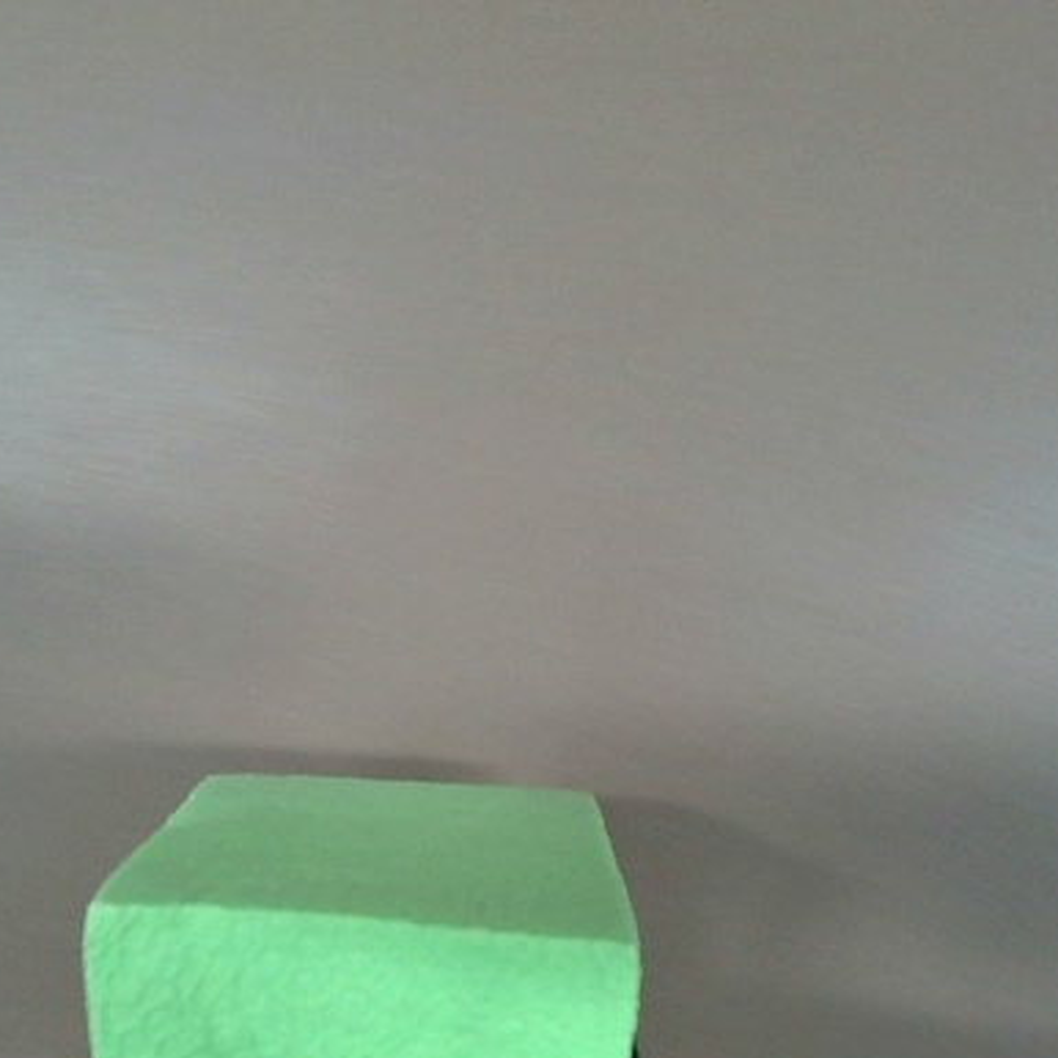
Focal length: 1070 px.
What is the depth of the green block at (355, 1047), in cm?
11.6
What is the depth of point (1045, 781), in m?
0.19
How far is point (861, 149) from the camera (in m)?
0.18
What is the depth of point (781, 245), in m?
0.18
